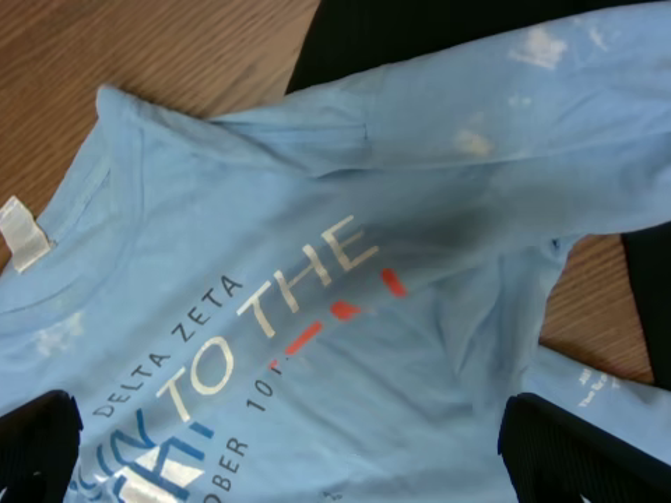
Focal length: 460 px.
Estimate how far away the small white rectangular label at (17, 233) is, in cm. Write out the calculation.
Physical size ≈ 4.3 cm
Opposite edges: (0, 208), (36, 260)
Apparent size = √((36 - 0)² + (260 - 208)²) = 63 px
Distance from the camera = focal length · physical size / apparent size = 460 · 4.3 / 63 = 31.4 cm
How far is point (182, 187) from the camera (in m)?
0.284
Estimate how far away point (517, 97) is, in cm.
23.5
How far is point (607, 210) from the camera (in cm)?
24.2
